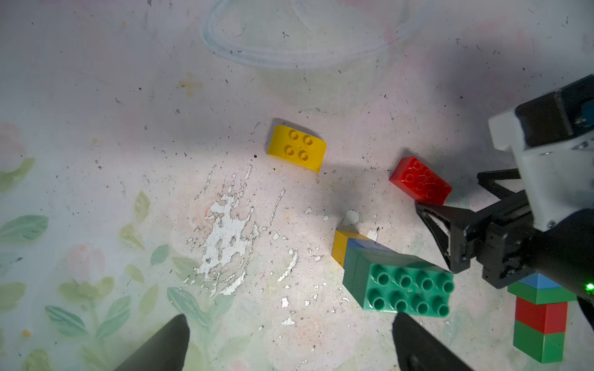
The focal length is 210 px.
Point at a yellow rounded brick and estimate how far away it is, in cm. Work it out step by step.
Location: (297, 149)
Edges: (271, 138), (323, 157)
Size in pixels = sqrt((323 - 271)^2 + (157 - 138)^2) = 55 px
Physical size: about 6.1 cm
Depth = focal length * physical size / size in pixels = 210 * 6.1 / 55 = 23.3 cm
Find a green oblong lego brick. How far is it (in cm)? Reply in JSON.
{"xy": [404, 283], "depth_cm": 14.1}
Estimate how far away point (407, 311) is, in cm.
14.3
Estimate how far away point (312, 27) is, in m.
0.234
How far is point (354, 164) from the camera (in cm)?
25.1
